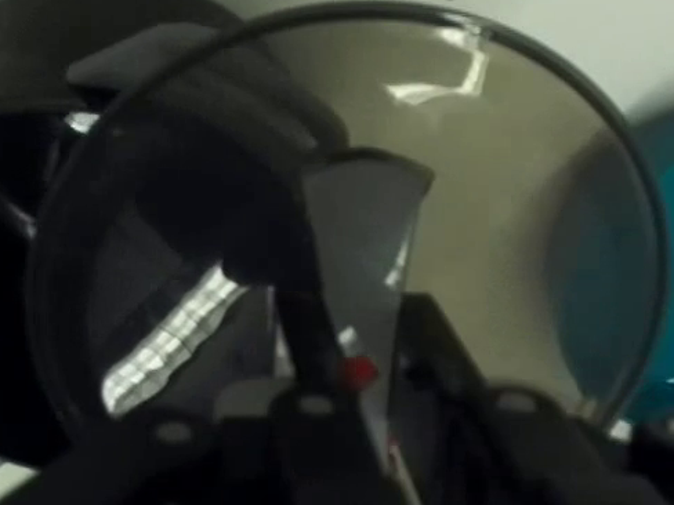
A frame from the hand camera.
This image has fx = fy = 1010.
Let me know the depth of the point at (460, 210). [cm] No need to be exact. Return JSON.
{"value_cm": 17}
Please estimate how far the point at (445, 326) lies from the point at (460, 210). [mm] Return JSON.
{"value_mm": 21}
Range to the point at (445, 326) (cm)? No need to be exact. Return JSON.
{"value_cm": 16}
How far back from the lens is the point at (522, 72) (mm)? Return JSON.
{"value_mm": 164}
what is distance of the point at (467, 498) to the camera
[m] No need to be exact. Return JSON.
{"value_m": 0.13}
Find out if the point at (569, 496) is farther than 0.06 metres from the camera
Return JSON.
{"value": true}
